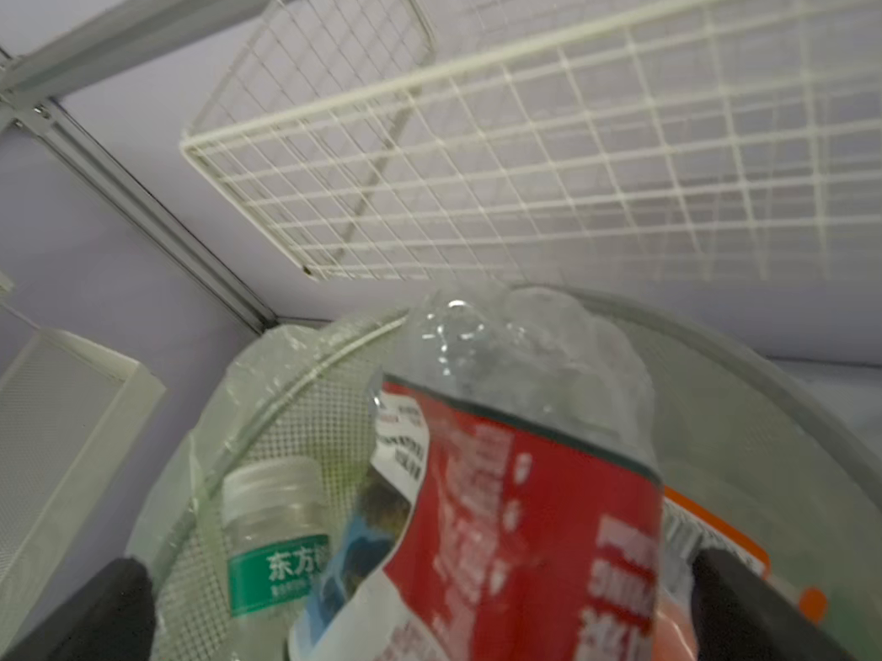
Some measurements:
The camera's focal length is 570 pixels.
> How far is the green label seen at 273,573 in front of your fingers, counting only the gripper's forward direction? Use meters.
The green label seen at 273,573 is 0.076 meters ahead.
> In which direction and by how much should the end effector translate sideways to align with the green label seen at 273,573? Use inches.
About 2.1 inches left, I think.
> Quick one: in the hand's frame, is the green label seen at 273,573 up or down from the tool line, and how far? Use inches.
Go 4.0 inches down.
